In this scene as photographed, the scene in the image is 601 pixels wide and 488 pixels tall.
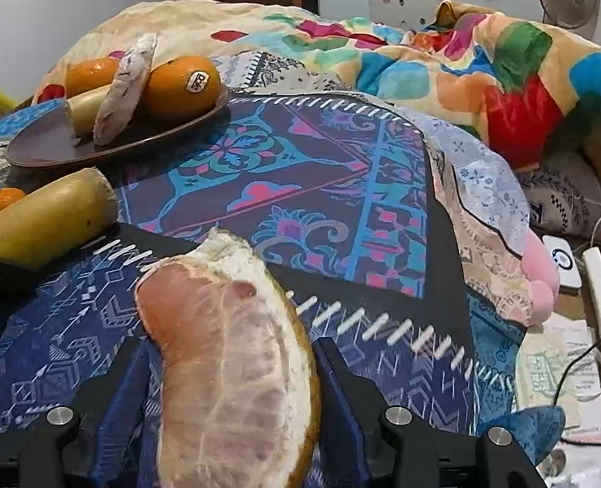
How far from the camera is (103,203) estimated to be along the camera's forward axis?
0.509 feet

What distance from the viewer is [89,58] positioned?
619 millimetres

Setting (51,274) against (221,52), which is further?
(221,52)

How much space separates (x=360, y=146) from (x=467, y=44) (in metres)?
0.660

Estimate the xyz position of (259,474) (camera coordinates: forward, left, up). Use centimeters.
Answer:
(7.5, 0.8, -5.6)

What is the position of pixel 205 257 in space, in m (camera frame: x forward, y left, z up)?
(0.133, 0.036, -0.005)

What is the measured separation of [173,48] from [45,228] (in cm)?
57.2

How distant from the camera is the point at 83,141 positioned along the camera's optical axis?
0.244 meters

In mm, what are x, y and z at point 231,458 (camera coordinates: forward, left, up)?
(78, 15, -54)

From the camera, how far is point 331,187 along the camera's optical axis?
202mm

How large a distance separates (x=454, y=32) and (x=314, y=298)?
3.027 ft

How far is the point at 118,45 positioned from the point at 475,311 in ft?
2.565

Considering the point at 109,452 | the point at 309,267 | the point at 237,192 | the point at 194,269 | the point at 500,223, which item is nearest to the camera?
the point at 109,452

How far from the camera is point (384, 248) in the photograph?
0.166 metres

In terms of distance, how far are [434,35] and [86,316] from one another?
3.669 feet

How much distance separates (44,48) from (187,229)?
1712 millimetres

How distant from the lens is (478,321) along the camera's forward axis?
0.322 metres

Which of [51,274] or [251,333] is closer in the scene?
[251,333]

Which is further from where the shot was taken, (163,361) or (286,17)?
(286,17)

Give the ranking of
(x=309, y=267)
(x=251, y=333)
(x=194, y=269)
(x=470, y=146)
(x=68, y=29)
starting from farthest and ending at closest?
1. (x=68, y=29)
2. (x=470, y=146)
3. (x=309, y=267)
4. (x=194, y=269)
5. (x=251, y=333)

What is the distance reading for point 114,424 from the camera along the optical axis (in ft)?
0.228

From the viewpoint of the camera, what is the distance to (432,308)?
144 mm

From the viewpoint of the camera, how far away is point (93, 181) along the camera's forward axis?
0.497 feet
